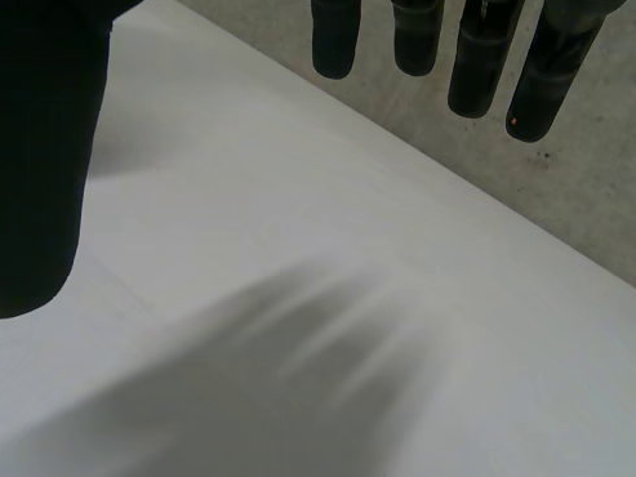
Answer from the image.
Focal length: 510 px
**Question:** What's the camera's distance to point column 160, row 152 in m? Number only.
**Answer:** 0.326

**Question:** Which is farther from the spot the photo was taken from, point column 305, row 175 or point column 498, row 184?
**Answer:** point column 498, row 184

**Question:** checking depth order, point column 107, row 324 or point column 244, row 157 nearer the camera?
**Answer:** point column 107, row 324

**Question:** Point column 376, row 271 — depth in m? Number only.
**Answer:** 0.316

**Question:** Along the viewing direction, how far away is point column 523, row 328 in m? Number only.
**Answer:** 0.345

